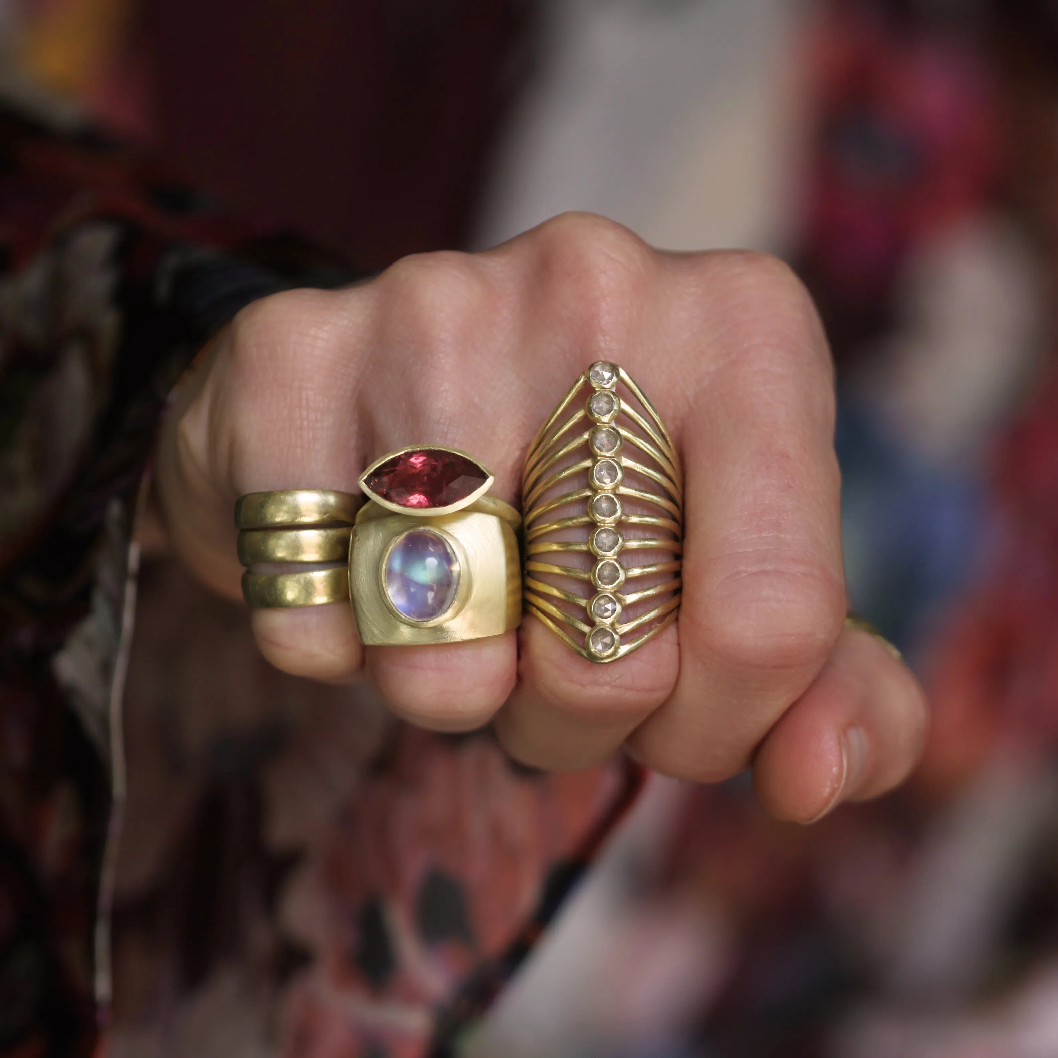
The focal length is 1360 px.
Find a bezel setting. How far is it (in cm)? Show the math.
Location: (426, 509)
Edge pixels: (358, 484), (494, 480)
Size in pixels = √((494 − 358)² + (484 − 480)²) = 136 px
Actual size ≈ 1.7 cm
Distance from the camera = focal length × actual size / size in pixels = 1360 × 1.7 / 136 = 17.0 cm
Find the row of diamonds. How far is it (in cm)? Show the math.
Location: (605, 511)
Edge pixels: (603, 361), (605, 657)
Size in pixels = √((605 − 603)² + (657 − 361)²) = 296 px
Actual size ≈ 3.8 cm
Distance from the camera = focal length × actual size / size in pixels = 1360 × 3.8 / 296 = 17.5 cm
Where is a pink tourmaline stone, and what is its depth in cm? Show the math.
Location: (426, 478)
Edge pixels: (364, 483), (488, 475)
Size in pixels = √((488 − 364)² + (483 − 475)²) = 124 px
Actual size ≈ 1.6 cm
Distance from the camera = focal length × actual size / size in pixels = 1360 × 1.6 / 124 = 17.5 cm
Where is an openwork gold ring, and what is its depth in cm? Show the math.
Location: (603, 518)
Edge pixels: (603, 362), (603, 662)
Size in pixels = 662 − 362 = 300 px
Actual size ≈ 3.9 cm
Distance from the camera = focal length × actual size / size in pixels = 1360 × 3.9 / 300 = 17.7 cm
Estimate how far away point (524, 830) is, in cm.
24.4
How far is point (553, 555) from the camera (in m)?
0.180
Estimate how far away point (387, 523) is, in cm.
17.5
